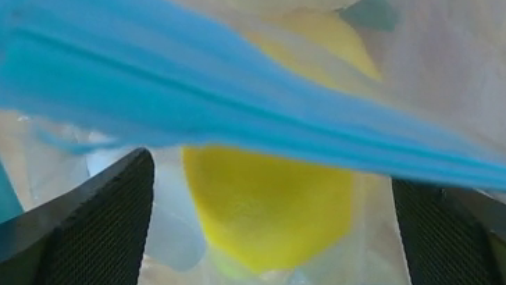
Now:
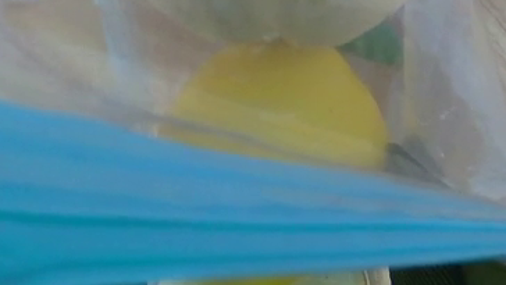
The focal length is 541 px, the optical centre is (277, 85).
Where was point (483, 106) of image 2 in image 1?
[445, 24]
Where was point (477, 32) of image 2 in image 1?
out of view
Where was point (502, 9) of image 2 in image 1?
out of view
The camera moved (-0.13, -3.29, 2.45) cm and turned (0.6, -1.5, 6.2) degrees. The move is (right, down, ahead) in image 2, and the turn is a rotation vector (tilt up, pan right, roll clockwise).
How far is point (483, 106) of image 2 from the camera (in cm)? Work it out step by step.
Same point in image 1: (445, 24)
Lens distortion: small
Without the rotation = (445, 24) rotated by (-0.6, 1.5, -6.2) degrees = (453, 11)
Disparity in y = 11 - 106 = -95 px
Pixels from centre = 11 - 85 = -74 px
Depth = (focal length * move down - pixels from centre * move ahead) / disparity = (541 * (-3.29) - (-74) * 2.45) / (-95) = (-1779.89 - (-181.3)) / (-95) = -1598.59 / (-95) = 16.8 cm
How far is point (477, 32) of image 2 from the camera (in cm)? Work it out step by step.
Same point in image 1: out of view, so can't triangulate
Estimated depth: about 16.2 cm
